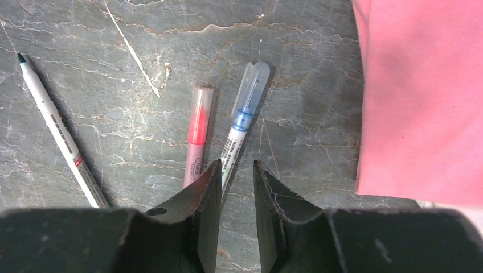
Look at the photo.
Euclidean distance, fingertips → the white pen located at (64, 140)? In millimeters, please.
approximately 133 millimeters
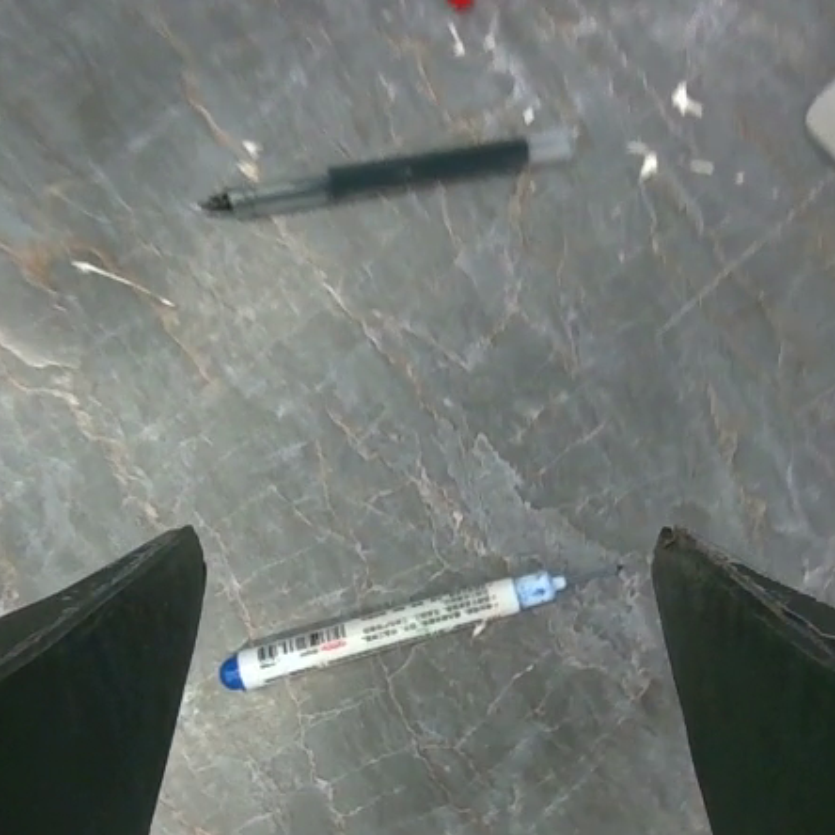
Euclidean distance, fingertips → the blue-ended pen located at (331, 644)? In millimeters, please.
approximately 111 millimeters
